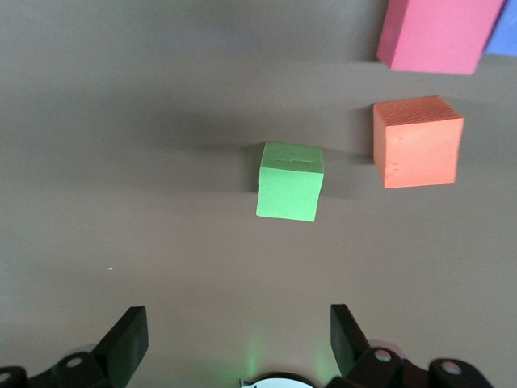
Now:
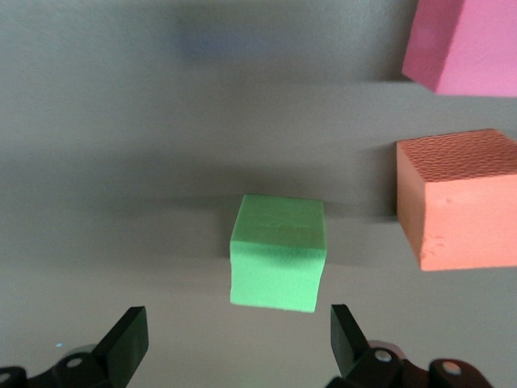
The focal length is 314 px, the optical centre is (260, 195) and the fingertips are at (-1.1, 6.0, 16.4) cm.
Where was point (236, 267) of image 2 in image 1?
[262, 186]
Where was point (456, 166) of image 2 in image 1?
[407, 117]
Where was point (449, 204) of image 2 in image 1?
[401, 140]
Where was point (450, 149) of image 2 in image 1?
[406, 107]
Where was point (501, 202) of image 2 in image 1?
[432, 139]
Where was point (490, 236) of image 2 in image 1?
[427, 163]
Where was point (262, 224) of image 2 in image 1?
[280, 159]
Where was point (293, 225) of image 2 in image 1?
[301, 160]
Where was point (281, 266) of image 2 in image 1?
[293, 186]
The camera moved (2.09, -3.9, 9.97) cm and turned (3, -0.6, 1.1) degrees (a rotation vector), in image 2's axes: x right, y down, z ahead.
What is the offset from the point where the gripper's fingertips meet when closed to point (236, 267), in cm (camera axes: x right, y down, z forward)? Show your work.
Same point in image 1: (262, 186)
Lens distortion: small
With the camera's turn undone = (262, 186) rotated by (-3, 0.6, -1.1) degrees = (265, 202)
Parallax in y = 202 - 267 = -65 px
Pixels from centre = 202 - 195 = 7 px
Depth = (focal length * move down - pixels from centre * move ahead) / parallax = (314 * (-3.9) - 7 * 9.97) / (-65) = (-1224.6 - 69.79) / (-65) = -1294.39 / (-65) = 19.9 cm
Right of the camera = (x - centre x) * depth / focal length = (236 - 260) * 19.9 / 314 = -1.5 cm
Down from the camera = (y - centre y) * depth / focal length = (267 - 195) * 19.9 / 314 = 4.6 cm
From the fingertips = (right, down, depth) - fingertips = (-1.5, 4.6, 19.9) - (-1.1, 6.0, 16.4) = (-0.4, -1.4, 3.5) cm
Between the fingers? no
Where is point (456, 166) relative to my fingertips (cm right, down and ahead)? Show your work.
Same point in image 1: (407, 117)
Lens distortion: small
With the camera's turn undone = (407, 117) rotated by (-3, 0.6, -1.1) degrees = (408, 131)
Parallax in x = 408 - 456 = -48 px
Pixels from centre = 408 - 260 = 148 px
Depth = (focal length * move right - pixels from centre * move ahead) / parallax = (314 * 2.09 - 148 * 9.97) / (-48) = (656.26 - 1475.56) / (-48) = -819.3 / (-48) = 17.1 cm
Right of the camera ~ 10.8 cm
Down from the camera ~ -1.6 cm
From the fingertips = (right, down, depth) - fingertips = (10.8, -1.6, 17.1) - (-1.1, 6.0, 16.4) = (11.9, -7.6, 0.7) cm
Between the fingers? no
